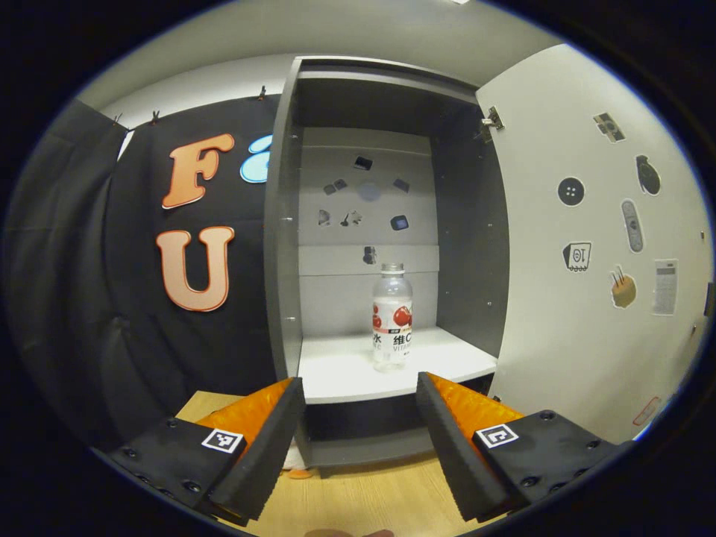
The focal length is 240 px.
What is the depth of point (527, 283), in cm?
30.1
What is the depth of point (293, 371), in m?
0.32
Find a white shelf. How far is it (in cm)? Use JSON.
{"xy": [341, 370], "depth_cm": 39.0}
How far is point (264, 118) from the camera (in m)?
0.70
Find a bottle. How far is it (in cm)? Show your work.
Pixel: (391, 317)
Endpoints: (372, 317), (412, 317)
Apparent span = 412 - 372 = 40 px
Physical span ≈ 6.3 cm
Distance from the camera = focal length * physical span / apparent span = 240 * 6.3 / 40 = 37.8 cm
